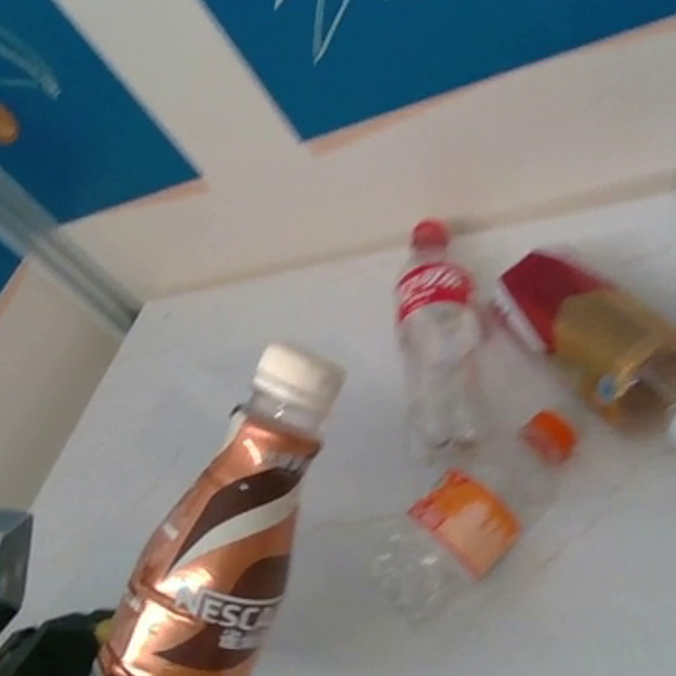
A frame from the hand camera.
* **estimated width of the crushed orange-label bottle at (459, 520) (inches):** 2.1
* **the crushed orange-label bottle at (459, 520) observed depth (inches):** 17.3
